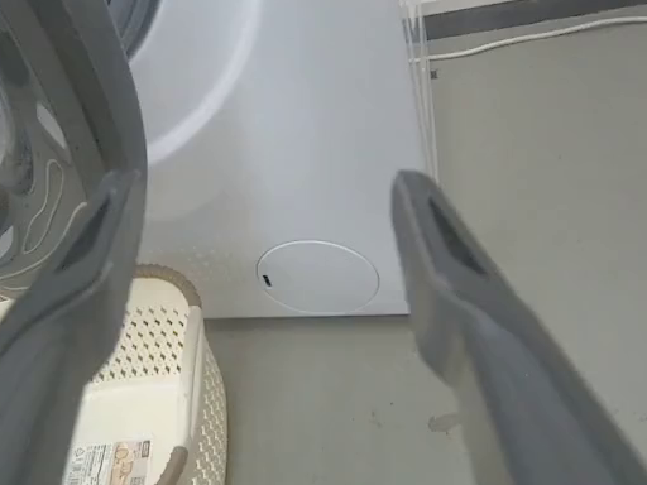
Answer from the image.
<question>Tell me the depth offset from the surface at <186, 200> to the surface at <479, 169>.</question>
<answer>About 0.252 meters</answer>
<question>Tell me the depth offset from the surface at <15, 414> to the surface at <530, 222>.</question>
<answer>About 0.642 meters</answer>
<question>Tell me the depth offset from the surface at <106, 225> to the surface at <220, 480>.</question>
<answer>About 0.444 meters</answer>
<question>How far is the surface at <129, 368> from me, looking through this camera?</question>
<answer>About 0.647 meters</answer>
